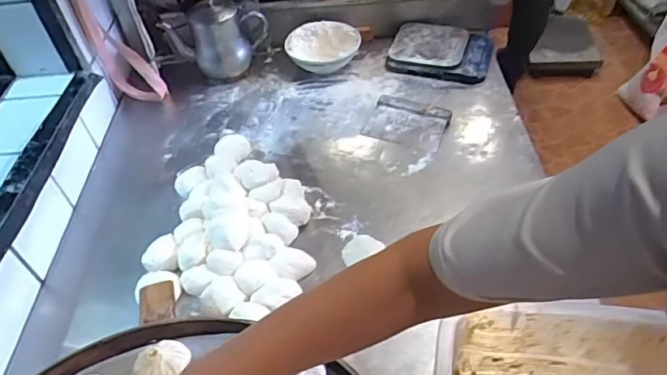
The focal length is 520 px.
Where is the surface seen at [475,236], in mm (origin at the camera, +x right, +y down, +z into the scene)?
(102, 35, 373)

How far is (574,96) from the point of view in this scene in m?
2.177

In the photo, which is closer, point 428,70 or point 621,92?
point 428,70

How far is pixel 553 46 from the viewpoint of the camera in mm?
2321

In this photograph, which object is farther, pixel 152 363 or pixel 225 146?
pixel 225 146

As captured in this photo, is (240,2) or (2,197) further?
(240,2)

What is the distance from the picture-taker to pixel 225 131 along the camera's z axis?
1.002 meters

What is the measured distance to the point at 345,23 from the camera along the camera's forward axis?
114.0 centimetres

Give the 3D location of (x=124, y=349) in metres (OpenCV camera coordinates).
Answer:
(-0.246, 0.191, 0.607)

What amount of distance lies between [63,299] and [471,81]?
0.816m

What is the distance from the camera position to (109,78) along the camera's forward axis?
105.4cm

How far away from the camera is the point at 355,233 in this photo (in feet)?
2.632

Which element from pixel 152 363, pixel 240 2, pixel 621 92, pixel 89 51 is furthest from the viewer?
pixel 621 92

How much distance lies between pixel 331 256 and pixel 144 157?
424mm

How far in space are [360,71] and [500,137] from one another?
335 millimetres

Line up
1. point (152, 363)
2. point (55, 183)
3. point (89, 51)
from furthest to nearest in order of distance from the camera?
point (89, 51) → point (55, 183) → point (152, 363)

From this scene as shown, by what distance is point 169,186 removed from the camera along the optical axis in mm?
896

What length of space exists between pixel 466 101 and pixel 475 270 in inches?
26.67

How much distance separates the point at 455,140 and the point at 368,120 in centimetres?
16.6

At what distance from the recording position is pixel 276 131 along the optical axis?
3.232 ft

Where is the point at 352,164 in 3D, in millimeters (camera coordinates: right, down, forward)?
(33, -40, 901)

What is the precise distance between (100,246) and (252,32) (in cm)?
54.6

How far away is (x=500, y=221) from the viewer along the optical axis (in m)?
0.366
